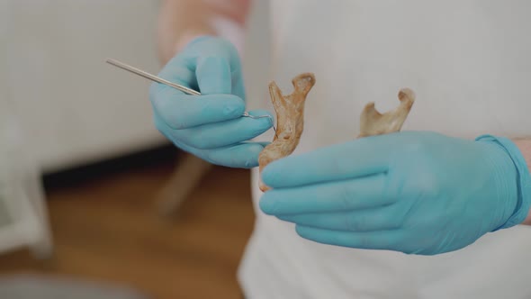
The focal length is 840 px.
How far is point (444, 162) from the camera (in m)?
0.54
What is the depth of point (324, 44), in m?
0.65
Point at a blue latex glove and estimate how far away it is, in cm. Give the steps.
Position in the image: (211, 108)
Opposite edges: (184, 49), (237, 167)
Size in the image = sqrt((237 - 184)**2 + (167 - 49)**2) = 129 px
Physical size ~ 9.6 cm
Depth = focal length * physical size / size in the image = 840 * 9.6 / 129 = 62.5 cm
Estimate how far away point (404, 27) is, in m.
0.61
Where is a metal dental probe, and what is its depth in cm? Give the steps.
Position in the image: (171, 84)
Opposite edges: (106, 60), (275, 129)
Size in the image = sqrt((275 - 106)**2 + (129 - 60)**2) = 183 px
Physical size ~ 13.4 cm
Depth = focal length * physical size / size in the image = 840 * 13.4 / 183 = 61.5 cm
